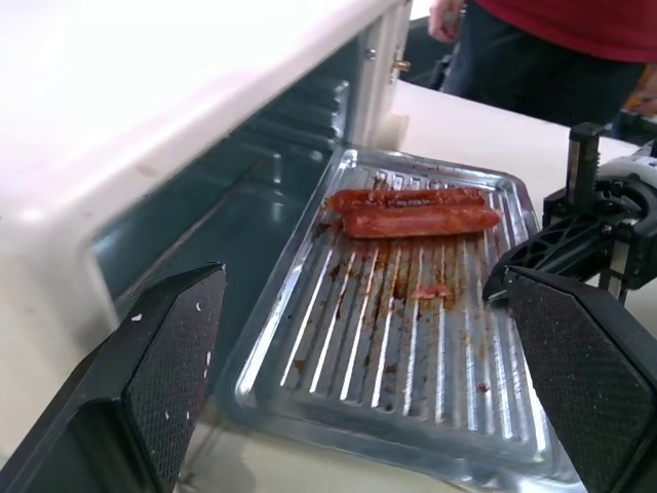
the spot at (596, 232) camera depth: 20.5cm.
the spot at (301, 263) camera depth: 23.2cm.
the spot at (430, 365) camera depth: 18.8cm.
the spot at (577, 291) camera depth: 7.7cm.
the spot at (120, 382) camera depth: 5.8cm.
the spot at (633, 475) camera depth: 6.2cm.
